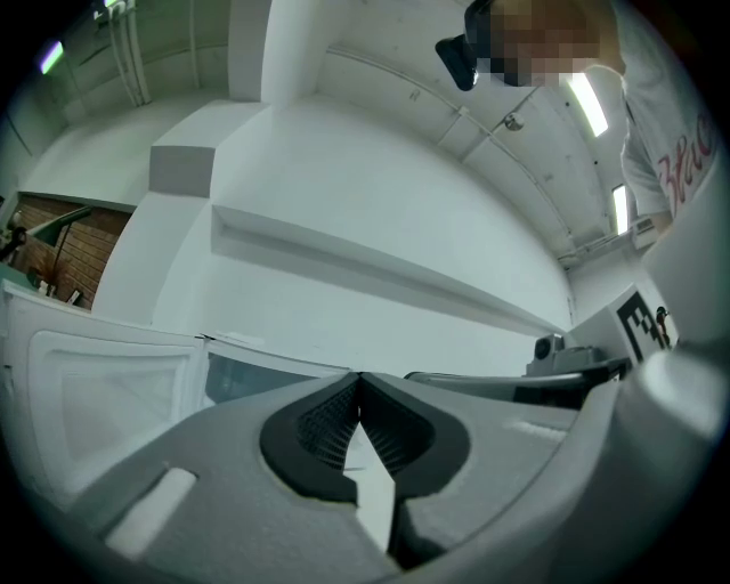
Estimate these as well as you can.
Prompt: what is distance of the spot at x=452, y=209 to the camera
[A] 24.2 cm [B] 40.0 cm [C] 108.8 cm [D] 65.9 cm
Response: [C] 108.8 cm

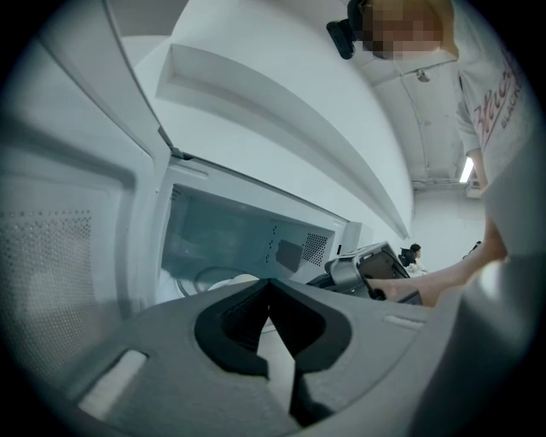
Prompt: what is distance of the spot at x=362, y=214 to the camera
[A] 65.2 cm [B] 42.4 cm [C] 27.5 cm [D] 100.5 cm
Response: [D] 100.5 cm

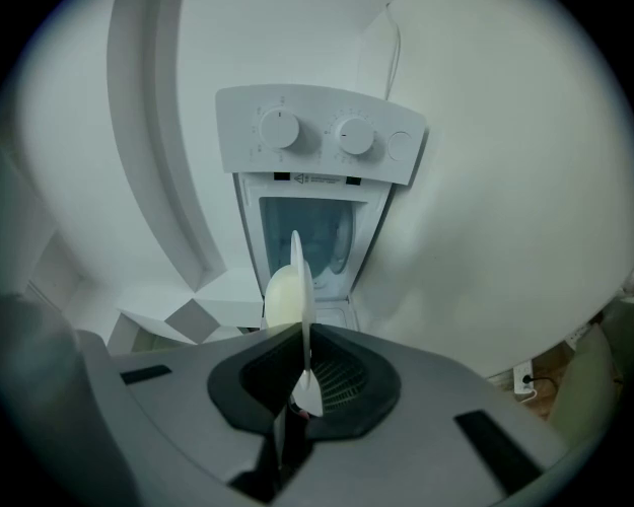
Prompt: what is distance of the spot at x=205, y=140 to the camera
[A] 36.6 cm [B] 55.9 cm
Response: [A] 36.6 cm

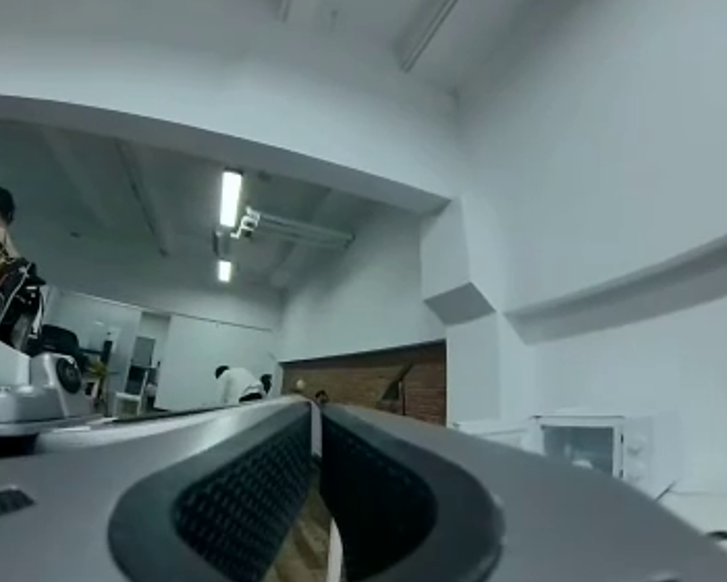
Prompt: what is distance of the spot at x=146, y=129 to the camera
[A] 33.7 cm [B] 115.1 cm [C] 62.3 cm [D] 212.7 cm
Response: [B] 115.1 cm

